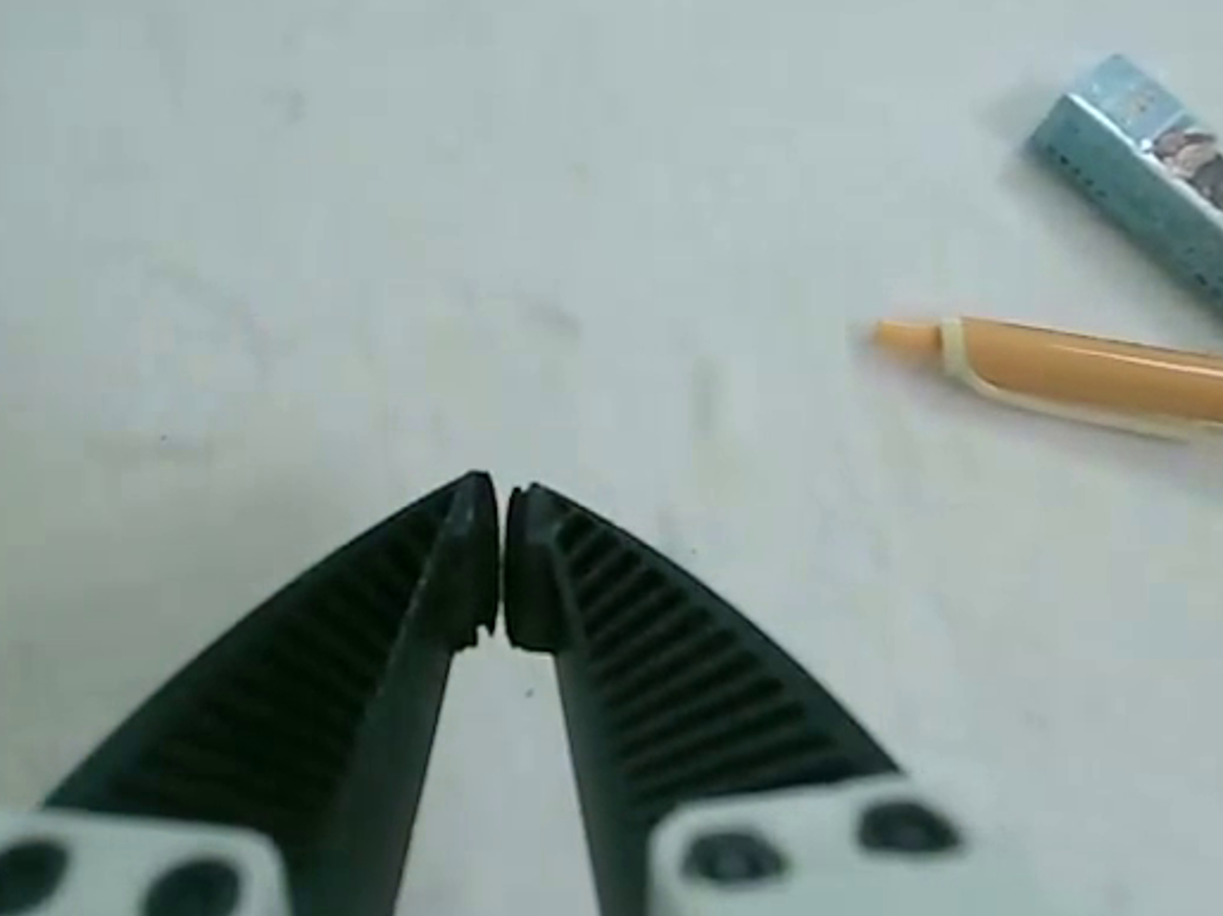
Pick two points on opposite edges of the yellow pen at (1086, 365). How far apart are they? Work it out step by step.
Physical size ≈ 1.4 cm
Edge pixels: (1078, 419), (1091, 337)
Size in the image = √((1091 − 1078)² + (419 − 337)²) = 83 px
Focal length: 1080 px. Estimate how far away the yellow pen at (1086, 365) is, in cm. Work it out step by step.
Depth = focal length × physical size ÷ size in the image = 1080 × 1.4 ÷ 83 = 18.2 cm
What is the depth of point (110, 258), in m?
0.206
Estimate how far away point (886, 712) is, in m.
0.173
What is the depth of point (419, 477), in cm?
18.9
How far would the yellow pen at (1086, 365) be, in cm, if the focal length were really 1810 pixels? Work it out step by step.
Depth = focal length × physical size ÷ size in the image = 1810 × 1.4 ÷ 83 = 30.5 cm
